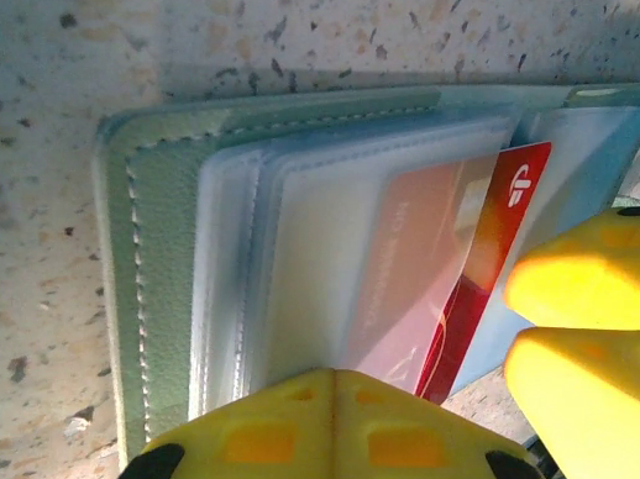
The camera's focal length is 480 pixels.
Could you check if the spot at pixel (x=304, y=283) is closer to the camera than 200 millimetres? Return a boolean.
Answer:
True
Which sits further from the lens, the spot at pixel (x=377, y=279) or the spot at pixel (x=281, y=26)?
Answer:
The spot at pixel (x=377, y=279), I'd say.
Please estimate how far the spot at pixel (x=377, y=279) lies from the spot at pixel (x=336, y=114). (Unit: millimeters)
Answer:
It comes to 33 millimetres.
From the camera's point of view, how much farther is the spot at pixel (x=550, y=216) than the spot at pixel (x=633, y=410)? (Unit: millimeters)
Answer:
Around 52 millimetres deeper.
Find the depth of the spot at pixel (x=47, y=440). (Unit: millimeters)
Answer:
Approximately 75 millimetres.
